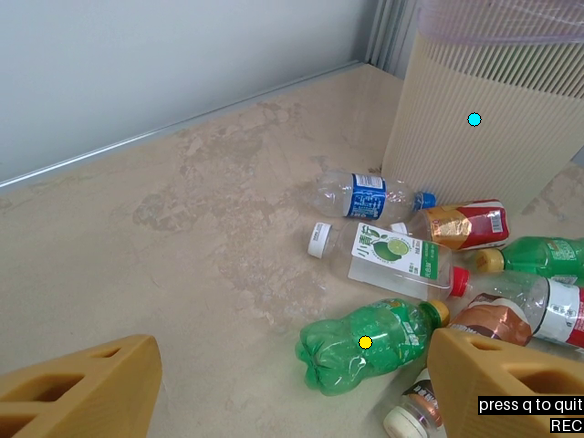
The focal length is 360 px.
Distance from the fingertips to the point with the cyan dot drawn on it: 15.6 inches.
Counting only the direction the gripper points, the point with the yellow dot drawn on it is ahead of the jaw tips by 6.0 inches.
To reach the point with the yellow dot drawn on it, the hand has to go right.
